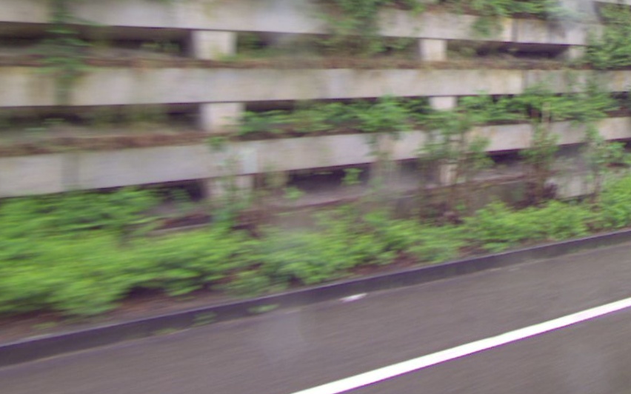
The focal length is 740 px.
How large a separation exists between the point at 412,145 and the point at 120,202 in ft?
8.75

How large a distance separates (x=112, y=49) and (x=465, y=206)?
10.8 ft

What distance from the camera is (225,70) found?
6259mm

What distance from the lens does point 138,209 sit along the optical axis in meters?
5.92

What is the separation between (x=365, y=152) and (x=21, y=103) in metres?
2.57

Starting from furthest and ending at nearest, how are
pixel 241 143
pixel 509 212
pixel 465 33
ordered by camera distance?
pixel 465 33 > pixel 509 212 > pixel 241 143

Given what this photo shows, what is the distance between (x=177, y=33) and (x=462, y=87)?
294cm

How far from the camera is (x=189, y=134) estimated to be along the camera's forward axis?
6.12m

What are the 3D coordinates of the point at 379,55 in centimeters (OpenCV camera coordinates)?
(63, -134, 725)

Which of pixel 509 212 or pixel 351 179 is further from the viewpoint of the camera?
pixel 509 212

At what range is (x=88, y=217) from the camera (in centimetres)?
568

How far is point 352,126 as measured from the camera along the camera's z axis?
6814 millimetres

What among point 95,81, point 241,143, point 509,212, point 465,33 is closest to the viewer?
point 95,81

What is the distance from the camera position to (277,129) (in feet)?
20.8

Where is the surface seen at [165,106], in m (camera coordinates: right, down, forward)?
(-1.19, -0.72, 6.25)

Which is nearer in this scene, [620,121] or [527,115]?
[527,115]

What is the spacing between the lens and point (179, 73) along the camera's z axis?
240 inches

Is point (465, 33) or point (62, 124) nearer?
point (62, 124)

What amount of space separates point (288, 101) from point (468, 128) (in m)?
1.63

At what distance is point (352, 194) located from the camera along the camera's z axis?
6.87m

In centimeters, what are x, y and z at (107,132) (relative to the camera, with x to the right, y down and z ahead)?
(-155, -48, 599)

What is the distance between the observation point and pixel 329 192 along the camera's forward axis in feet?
22.7

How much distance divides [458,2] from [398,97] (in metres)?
2.05
